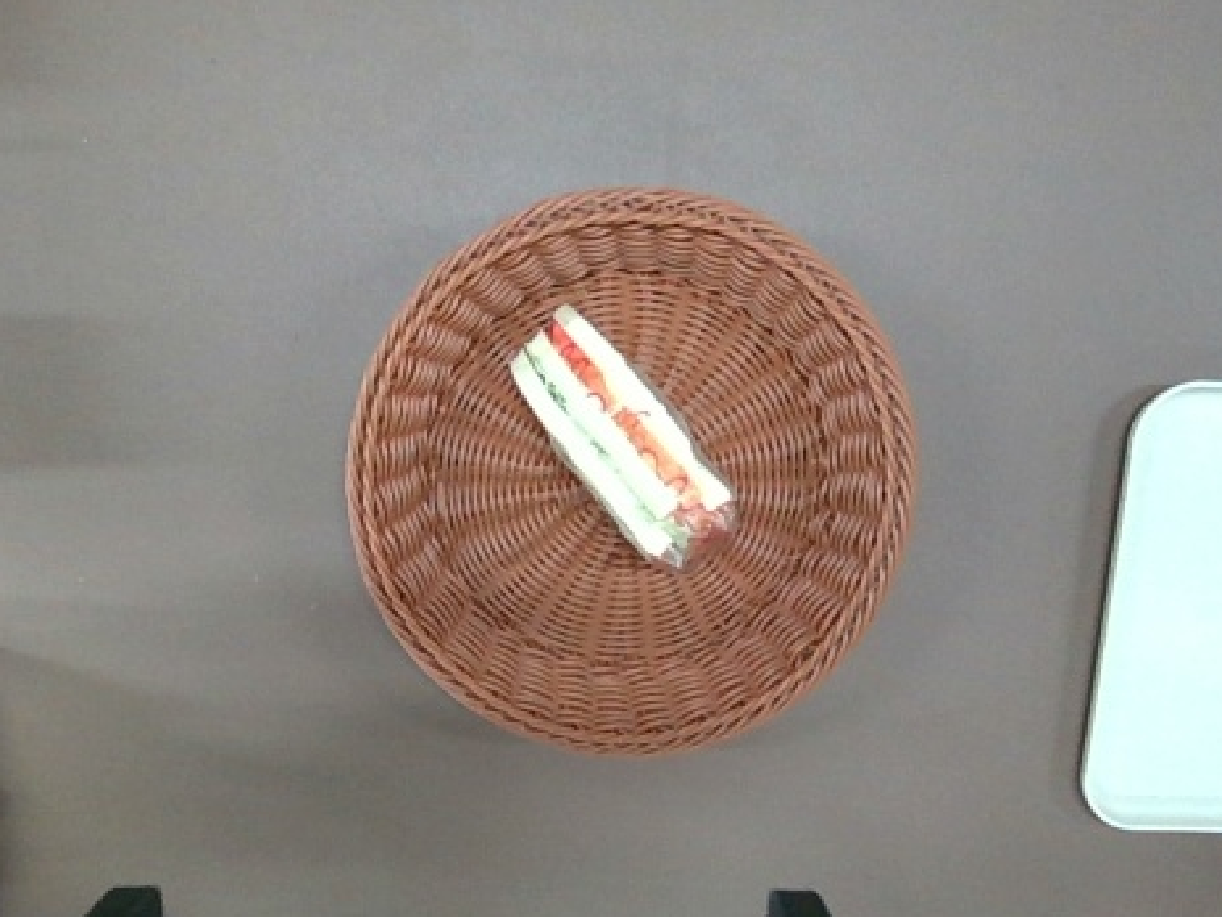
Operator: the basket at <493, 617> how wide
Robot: 29.2 cm
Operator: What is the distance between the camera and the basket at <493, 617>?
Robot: 58.3 cm
